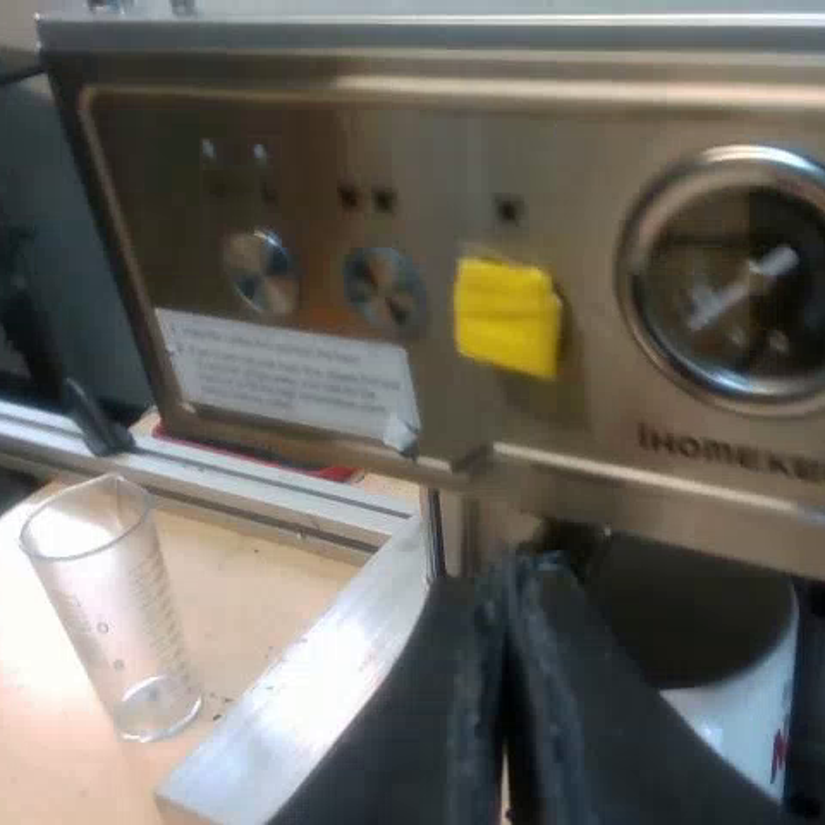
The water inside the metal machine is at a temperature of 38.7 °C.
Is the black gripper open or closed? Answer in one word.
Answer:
Closed
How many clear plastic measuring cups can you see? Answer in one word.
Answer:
One
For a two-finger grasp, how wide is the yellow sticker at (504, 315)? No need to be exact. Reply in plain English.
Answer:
Around 21 millimeters, I'd say.
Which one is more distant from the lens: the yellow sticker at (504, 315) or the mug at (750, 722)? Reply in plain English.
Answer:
The mug is the farther one.
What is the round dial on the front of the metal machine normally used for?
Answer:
It is normally used to show the pressure while coffee is being brewed.
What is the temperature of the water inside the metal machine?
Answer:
The water inside the metal machine is at 38.7 °C.
